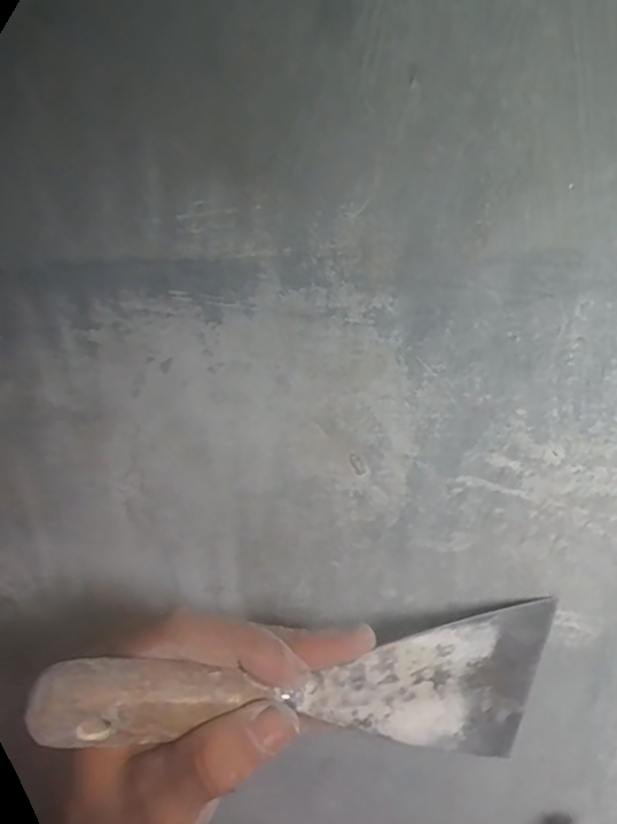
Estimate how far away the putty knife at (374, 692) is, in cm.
22.2
